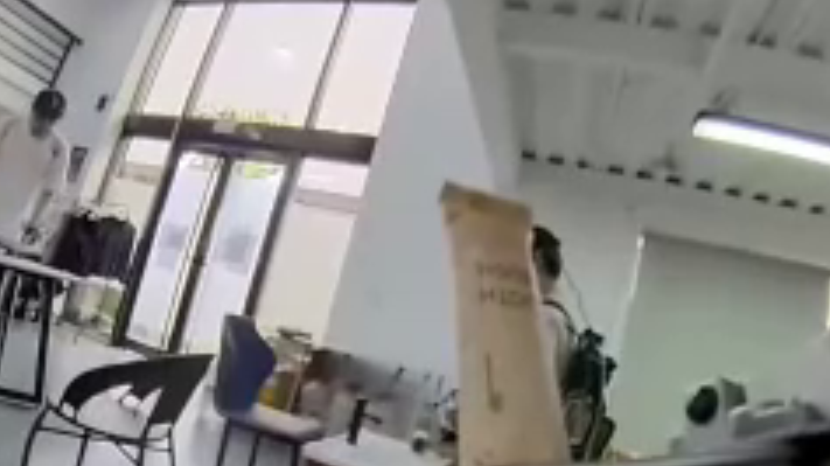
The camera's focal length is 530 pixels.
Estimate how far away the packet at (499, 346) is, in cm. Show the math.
True span ≈ 3.6 cm
Endpoints: (457, 348), (552, 345)
Apparent span = √((552 - 457)² + (348 - 345)²) = 95 px
Distance = focal length × true span / apparent span = 530 × 3.6 / 95 = 20.1 cm
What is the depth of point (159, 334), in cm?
482.0
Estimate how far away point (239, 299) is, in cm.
468.4
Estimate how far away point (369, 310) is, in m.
4.129
